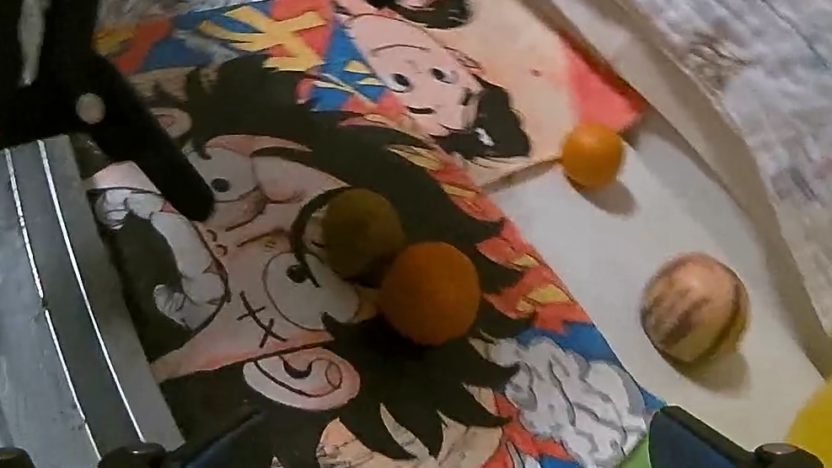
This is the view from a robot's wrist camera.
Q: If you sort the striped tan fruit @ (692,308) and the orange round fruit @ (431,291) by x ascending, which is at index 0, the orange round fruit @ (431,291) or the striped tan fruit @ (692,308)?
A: the orange round fruit
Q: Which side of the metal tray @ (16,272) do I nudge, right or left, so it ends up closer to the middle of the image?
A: left
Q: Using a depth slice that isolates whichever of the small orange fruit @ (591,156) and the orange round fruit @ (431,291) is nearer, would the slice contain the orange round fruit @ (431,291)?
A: yes
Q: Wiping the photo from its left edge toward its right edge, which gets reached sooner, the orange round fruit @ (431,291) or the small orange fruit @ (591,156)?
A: the orange round fruit
